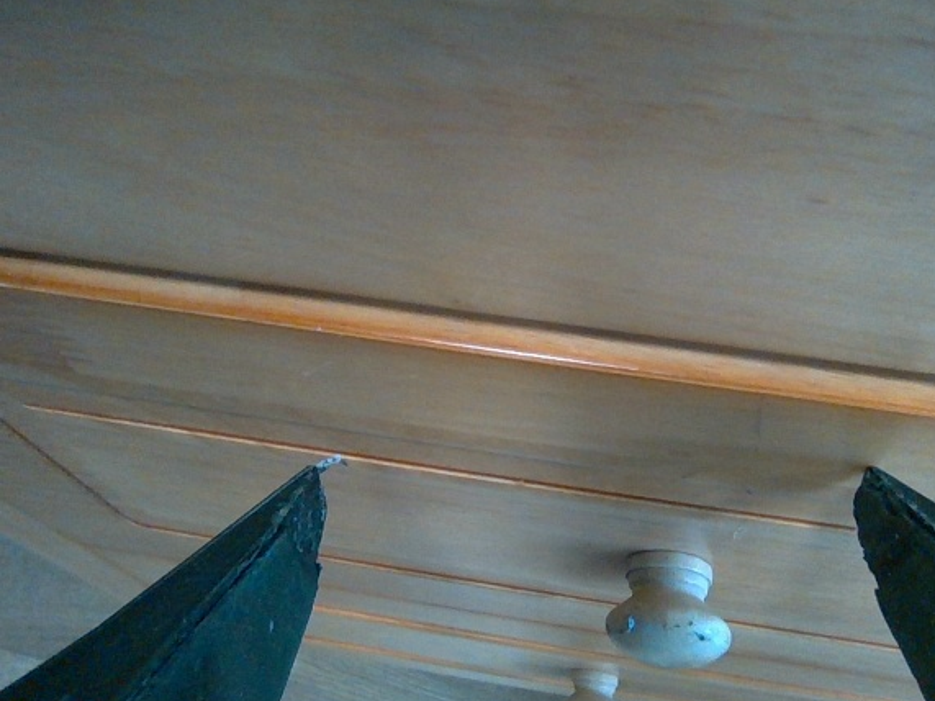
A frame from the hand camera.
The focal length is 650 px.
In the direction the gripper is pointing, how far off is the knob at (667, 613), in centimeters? Around 0.6 cm
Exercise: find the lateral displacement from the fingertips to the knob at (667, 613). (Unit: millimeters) 20 mm to the right
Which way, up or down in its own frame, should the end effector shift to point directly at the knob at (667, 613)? Down
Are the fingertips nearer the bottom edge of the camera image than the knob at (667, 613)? No
